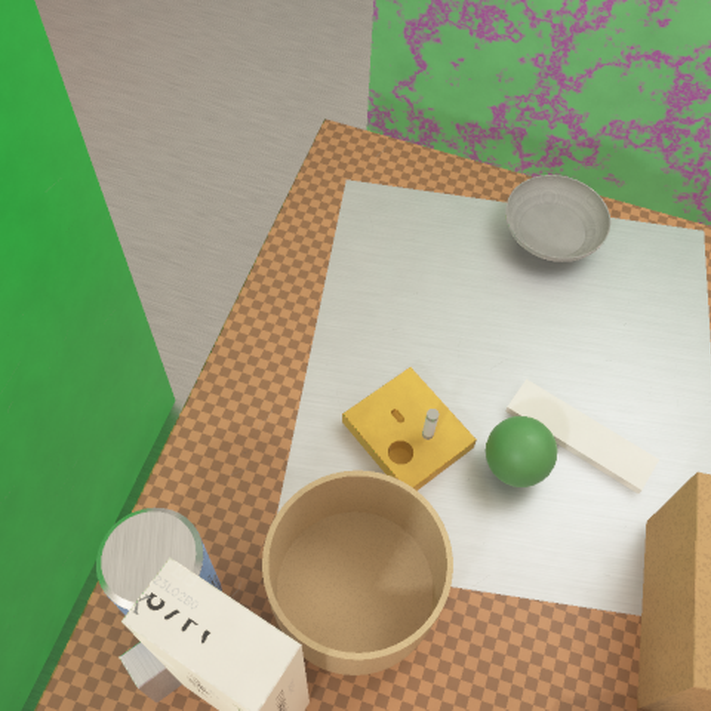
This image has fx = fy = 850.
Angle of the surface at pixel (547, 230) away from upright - 90 deg
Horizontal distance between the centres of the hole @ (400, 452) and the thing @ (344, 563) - 11.0 cm
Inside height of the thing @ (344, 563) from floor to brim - 7.3 cm
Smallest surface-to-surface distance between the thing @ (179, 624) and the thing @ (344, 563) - 2.1 cm
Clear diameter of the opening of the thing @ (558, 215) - 9.6 cm
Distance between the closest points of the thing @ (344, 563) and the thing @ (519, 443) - 7.3 cm
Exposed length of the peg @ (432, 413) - 3.9 cm
